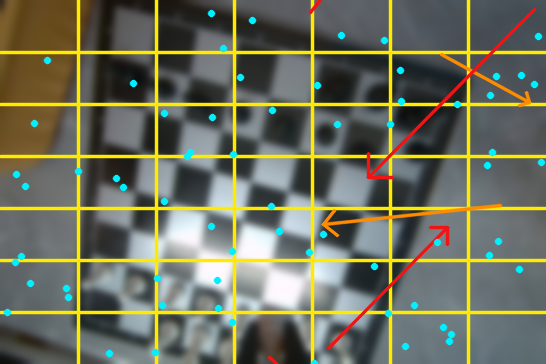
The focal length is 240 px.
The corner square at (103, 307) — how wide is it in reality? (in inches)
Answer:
1.2 inches
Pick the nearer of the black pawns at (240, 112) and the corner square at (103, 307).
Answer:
The black pawns
